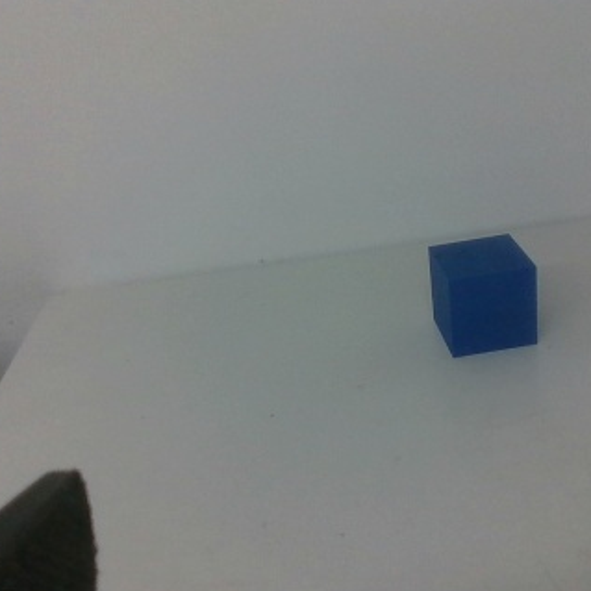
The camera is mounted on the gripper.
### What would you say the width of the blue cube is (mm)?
61 millimetres

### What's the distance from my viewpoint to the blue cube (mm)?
472 millimetres

